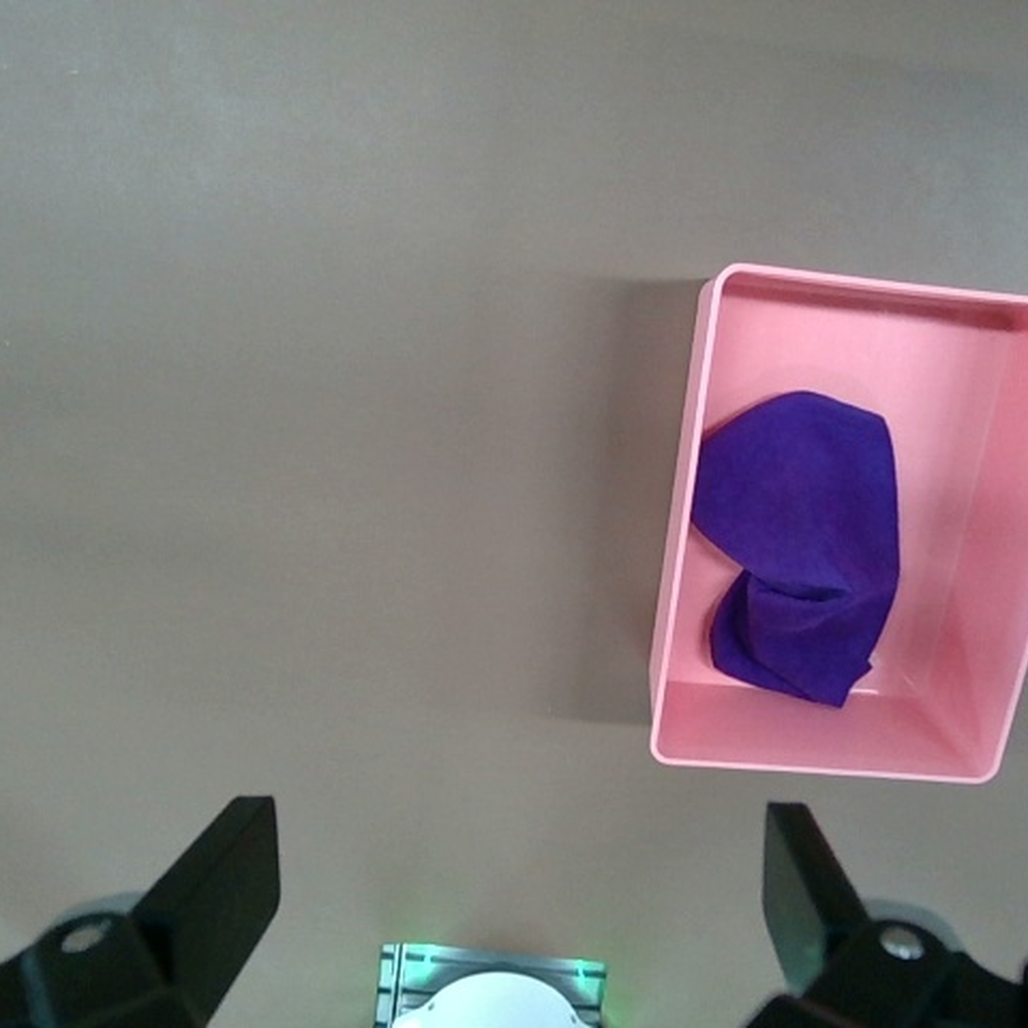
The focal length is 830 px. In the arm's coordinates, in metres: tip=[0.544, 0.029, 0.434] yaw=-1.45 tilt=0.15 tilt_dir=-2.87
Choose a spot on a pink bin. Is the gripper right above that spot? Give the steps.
Pink bin: at (677, 557)
Spot straight below the gripper: (547, 438)
Gap right in the picture ~ 0.079 m
Gap up in the picture ~ -0.058 m
Picture right, in the arm's axes = (cos(yaw), sin(yaw)) = (cos(-1.45), sin(-1.45)) = (0.121, -0.993)
Picture up, in the arm's axes = (-sin(yaw), cos(yaw)) = (0.993, 0.121)
Move = gap right * picture right + gap up * picture up = 0.079 * (0.121, -0.993) + (-0.058) * (0.993, 0.121) = (-0.048, -0.085) m
Target = tip + move = (0.544, 0.029) + (-0.048, -0.085) = (0.496, -0.056) m
Distance to move = sqrt((-0.048)**2 + (-0.085)**2) = 0.098 m
Lined up (within 0.02 m)? 0.098 >= 0.02, so no
